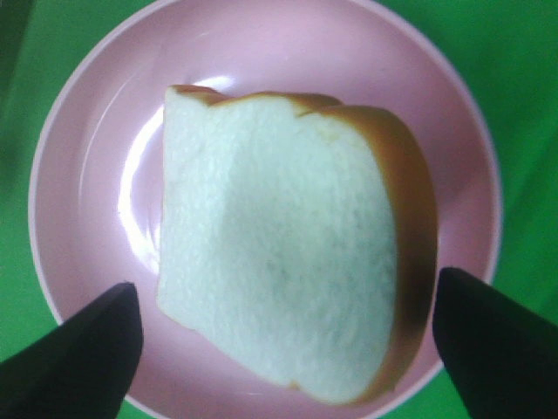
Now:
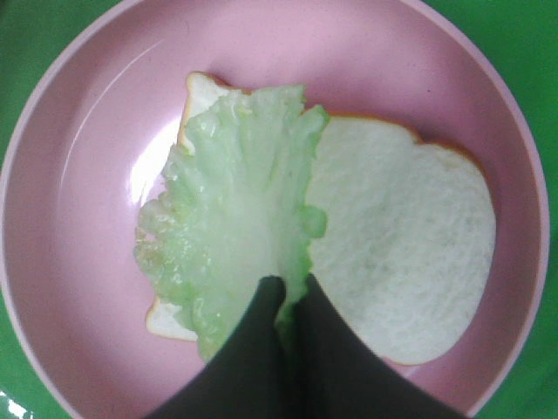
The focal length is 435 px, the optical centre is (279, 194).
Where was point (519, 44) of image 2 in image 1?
[465, 11]
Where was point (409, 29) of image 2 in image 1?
[350, 18]
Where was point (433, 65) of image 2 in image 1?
[379, 46]
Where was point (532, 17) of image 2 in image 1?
out of view
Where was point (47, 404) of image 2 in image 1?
hidden
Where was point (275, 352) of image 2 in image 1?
on the gripper
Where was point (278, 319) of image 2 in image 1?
on the gripper
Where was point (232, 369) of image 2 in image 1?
on the gripper
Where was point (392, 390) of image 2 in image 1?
on the gripper
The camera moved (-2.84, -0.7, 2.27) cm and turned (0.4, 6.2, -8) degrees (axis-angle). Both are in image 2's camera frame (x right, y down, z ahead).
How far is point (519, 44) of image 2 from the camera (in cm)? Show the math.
In image 1: (465, 11)
Lens distortion: small
Corrected for the turn = (465, 11) rotated by (-0.4, -6.2, 8) degrees = (433, 45)
Shift in x = 433 - 519 = -86 px
Pixels from centre = 433 - 279 = 154 px
Depth = (focal length · move right - pixels from centre · move ahead) / shift = (435 · (-2.84) - 154 · 2.27) / (-86) = (-1235.4 - 349.58) / (-86) = -1584.98 / (-86) = 18.4 cm
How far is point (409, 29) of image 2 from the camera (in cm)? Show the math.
In image 1: (350, 18)
Lens distortion: small
Corrected for the turn = (350, 18) rotated by (-0.4, -6.2, 8) degrees = (325, 32)
Shift in x = 325 - 409 = -84 px
Pixels from centre = 325 - 279 = 46 px
Depth = (focal length · move right - pixels from centre · move ahead) / shift = (435 · (-2.84) - 46 · 2.27) / (-84) = (-1235.4 - 104.42) / (-84) = -1339.82 / (-84) = 16.0 cm
